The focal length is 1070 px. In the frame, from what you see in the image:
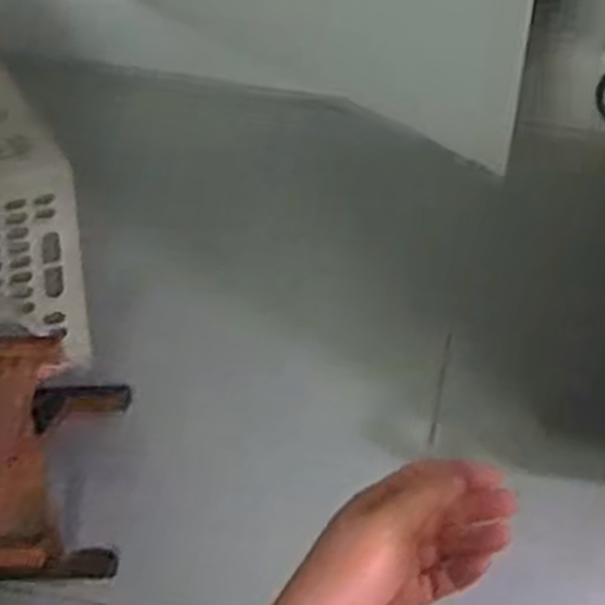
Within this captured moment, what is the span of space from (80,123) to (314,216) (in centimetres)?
38.6

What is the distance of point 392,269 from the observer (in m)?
1.532

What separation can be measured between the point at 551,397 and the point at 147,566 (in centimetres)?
60.4

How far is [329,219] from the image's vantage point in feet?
5.040

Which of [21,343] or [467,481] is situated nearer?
[467,481]

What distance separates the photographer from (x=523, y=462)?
1470mm

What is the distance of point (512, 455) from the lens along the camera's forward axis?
1.483 metres

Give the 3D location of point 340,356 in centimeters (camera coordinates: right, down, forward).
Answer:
(5.8, 7.7, 154.9)

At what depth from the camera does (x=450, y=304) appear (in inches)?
59.90

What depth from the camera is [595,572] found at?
4.486 ft

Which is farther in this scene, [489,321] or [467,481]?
[489,321]

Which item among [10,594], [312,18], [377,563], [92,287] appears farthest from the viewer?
[312,18]

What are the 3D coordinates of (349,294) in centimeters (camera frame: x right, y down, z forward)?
(7.0, -1.2, 154.7)

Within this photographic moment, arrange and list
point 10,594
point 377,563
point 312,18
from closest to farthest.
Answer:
1. point 377,563
2. point 10,594
3. point 312,18

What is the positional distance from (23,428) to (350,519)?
0.808 meters

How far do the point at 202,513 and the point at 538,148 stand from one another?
0.690 meters

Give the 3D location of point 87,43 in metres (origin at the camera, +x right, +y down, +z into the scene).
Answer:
(-0.331, -0.404, 1.699)

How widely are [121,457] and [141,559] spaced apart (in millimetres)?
142

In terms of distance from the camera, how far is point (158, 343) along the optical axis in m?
1.578

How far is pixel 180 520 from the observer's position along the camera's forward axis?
5.006 feet

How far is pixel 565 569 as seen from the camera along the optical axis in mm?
1370

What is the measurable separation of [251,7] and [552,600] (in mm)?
1089

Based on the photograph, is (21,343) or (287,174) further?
(287,174)
